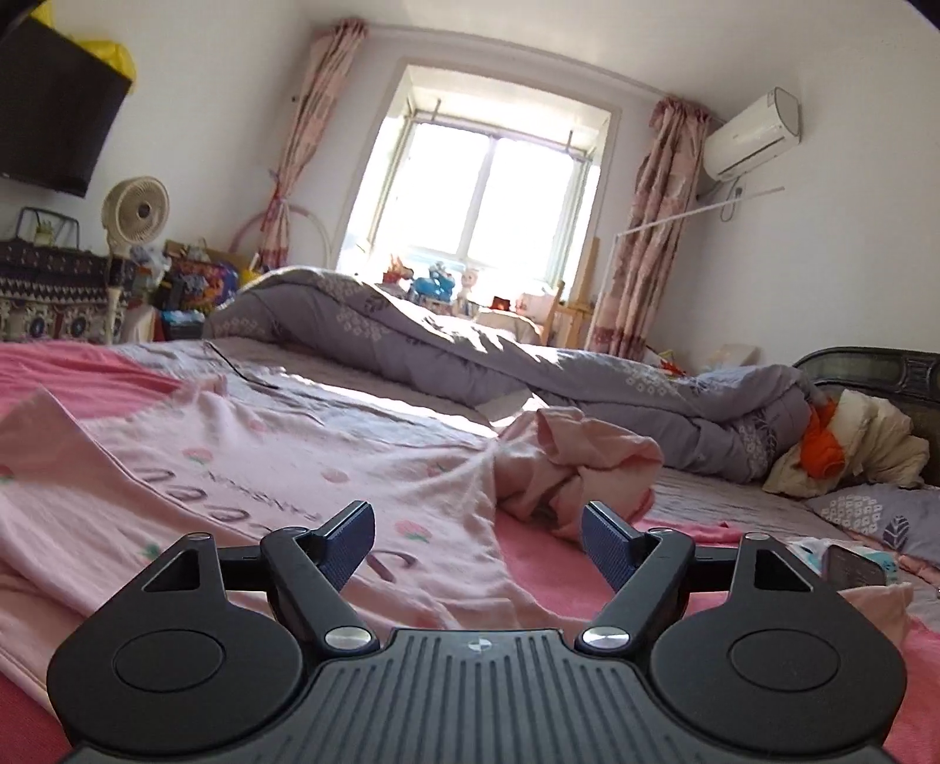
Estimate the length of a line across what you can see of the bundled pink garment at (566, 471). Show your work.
Physical size ≈ 17.9 cm
Edges: (495, 443), (651, 506)
Size in pixels = √((651 - 495)² + (506 - 443)²) = 168 px
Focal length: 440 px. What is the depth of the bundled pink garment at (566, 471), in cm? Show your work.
Depth = focal length × physical size / size in pixels = 440 × 17.9 / 168 = 46.9 cm
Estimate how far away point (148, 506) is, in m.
0.192
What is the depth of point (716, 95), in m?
1.973
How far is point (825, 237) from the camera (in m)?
1.343
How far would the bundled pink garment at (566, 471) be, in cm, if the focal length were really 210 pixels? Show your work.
Depth = focal length × physical size / size in pixels = 210 × 17.9 / 168 = 22.4 cm
